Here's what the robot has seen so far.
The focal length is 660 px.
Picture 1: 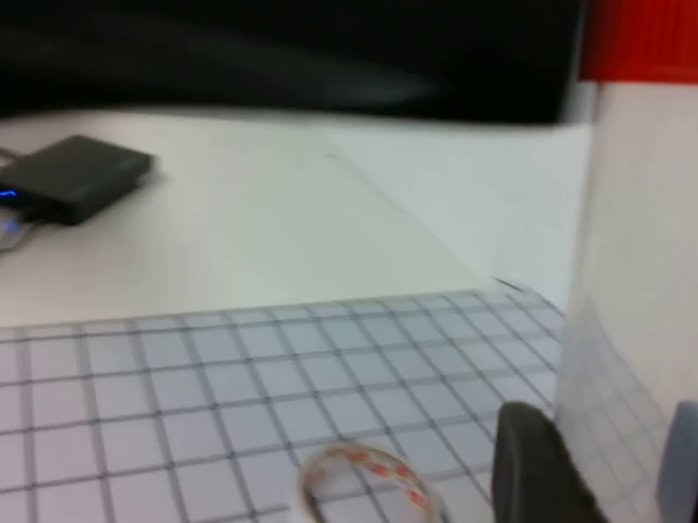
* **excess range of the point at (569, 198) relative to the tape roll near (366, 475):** 22 centimeters.
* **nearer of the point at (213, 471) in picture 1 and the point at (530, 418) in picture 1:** The point at (530, 418) in picture 1.
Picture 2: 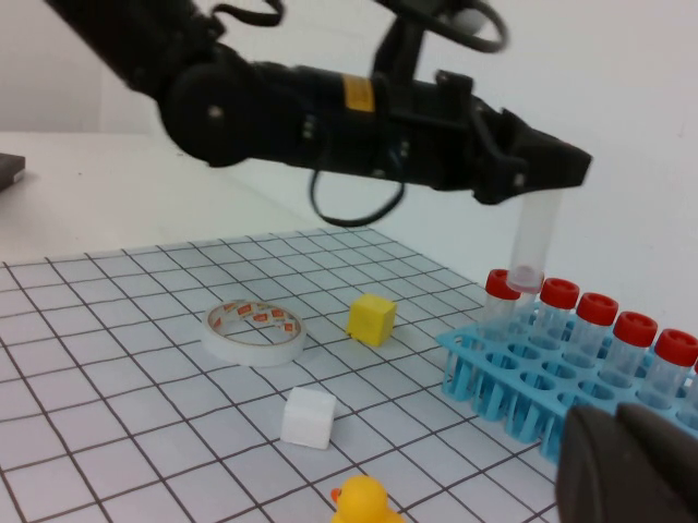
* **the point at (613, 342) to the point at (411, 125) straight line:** 25 centimeters.
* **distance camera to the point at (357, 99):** 39 centimeters.
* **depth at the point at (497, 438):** 52 centimeters.
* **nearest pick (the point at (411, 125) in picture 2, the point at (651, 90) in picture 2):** The point at (411, 125) in picture 2.
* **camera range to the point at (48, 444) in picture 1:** 43 centimeters.
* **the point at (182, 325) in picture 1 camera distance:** 58 centimeters.
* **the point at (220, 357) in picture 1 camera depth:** 55 centimeters.
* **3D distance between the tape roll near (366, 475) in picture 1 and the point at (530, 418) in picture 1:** 37 centimeters.
